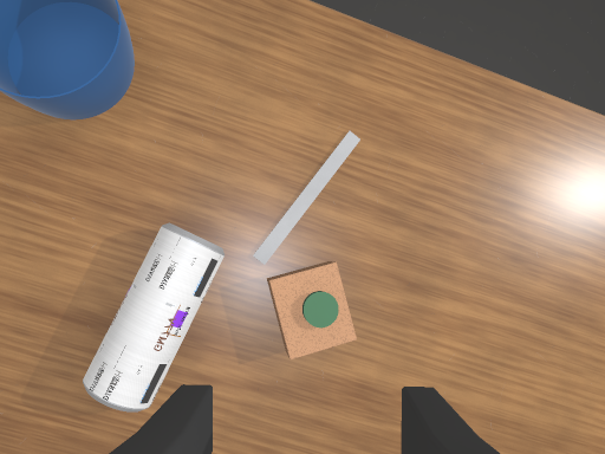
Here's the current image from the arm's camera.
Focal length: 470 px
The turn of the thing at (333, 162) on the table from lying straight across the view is 53°.
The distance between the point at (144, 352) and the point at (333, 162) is 21 cm.
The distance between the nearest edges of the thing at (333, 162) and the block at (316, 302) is 1 cm.
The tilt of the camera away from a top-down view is 9°.
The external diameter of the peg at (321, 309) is 3 cm.
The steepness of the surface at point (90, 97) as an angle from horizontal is 88°.
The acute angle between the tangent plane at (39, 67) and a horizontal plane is 0°.
